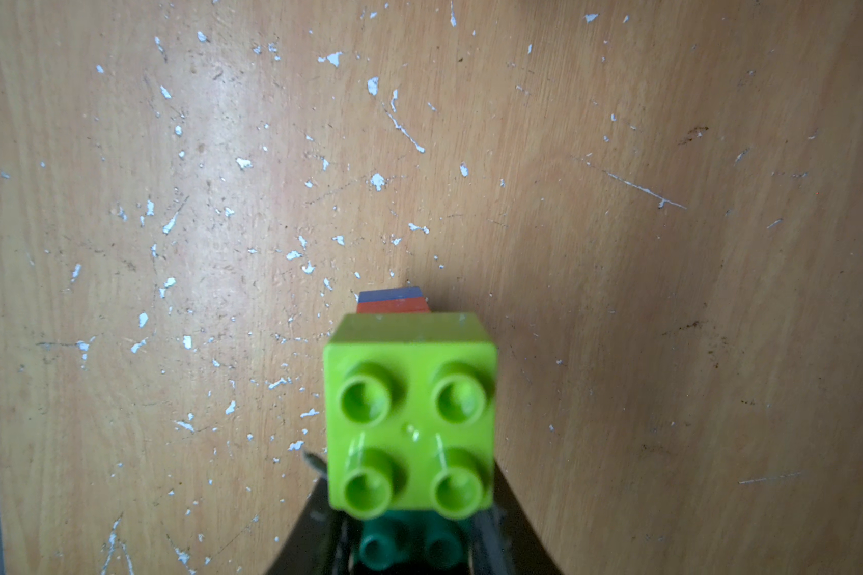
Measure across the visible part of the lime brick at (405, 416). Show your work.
True size ≈ 3.1 cm
Endpoints: (326, 416), (494, 416)
Size in the image = 494 − 326 = 168 px
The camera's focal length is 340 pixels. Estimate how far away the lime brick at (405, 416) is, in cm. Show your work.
Depth = focal length × true size ÷ size in the image = 340 × 3.1 ÷ 168 = 6.3 cm
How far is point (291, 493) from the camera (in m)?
0.243
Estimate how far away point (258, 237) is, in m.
0.209
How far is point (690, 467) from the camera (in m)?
0.251
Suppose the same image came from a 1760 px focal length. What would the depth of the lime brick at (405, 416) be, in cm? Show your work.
Depth = focal length × true size ÷ size in the image = 1760 × 3.1 ÷ 168 = 32.5 cm
